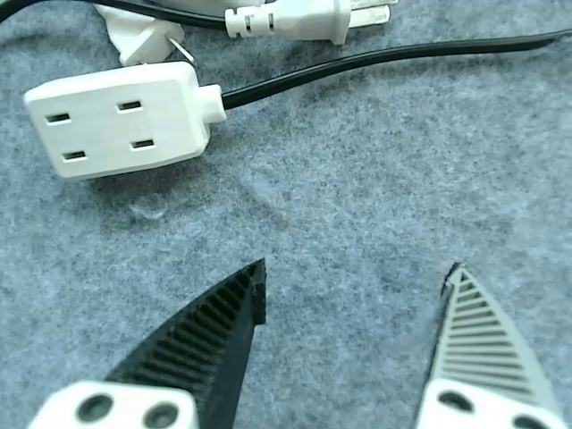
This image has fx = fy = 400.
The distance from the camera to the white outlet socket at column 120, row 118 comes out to 15 cm.
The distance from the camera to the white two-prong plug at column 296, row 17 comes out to 17 cm.
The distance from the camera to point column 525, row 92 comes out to 18 cm.
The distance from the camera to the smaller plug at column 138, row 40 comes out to 18 cm.
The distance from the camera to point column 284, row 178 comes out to 19 cm.
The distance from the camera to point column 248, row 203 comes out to 19 cm.
